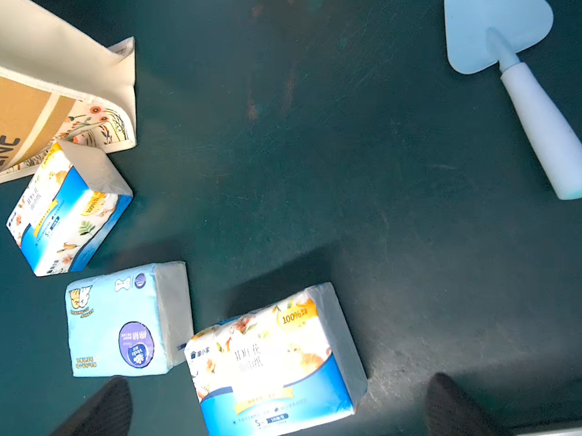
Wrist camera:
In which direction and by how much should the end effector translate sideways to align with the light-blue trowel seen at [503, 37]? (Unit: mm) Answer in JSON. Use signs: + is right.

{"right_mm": 185}

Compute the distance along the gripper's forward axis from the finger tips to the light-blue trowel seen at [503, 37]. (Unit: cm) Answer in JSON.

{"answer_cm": 22.6}

